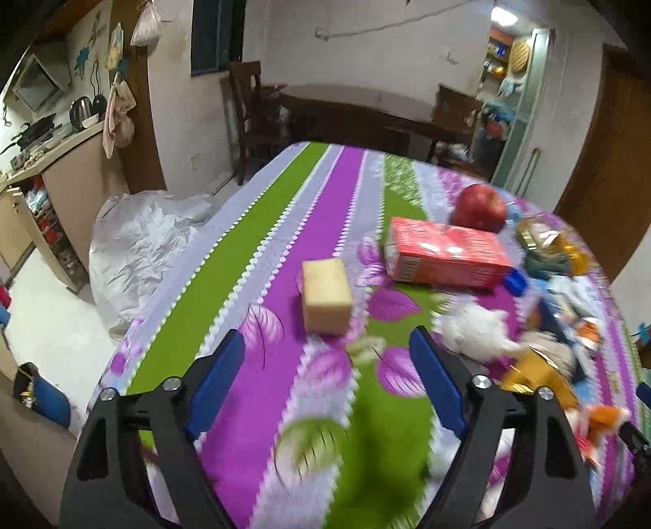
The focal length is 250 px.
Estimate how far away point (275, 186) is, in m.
0.353
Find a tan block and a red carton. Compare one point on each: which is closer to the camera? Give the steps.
Tan block: at (325, 295), depth ≈ 17.6 cm
Red carton: at (447, 254), depth ≈ 22.1 cm
Depths: 17.6 < 22.1
Answer: tan block
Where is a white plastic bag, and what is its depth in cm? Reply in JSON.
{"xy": [138, 240], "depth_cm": 87.9}
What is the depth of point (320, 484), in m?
0.113
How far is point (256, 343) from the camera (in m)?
0.181
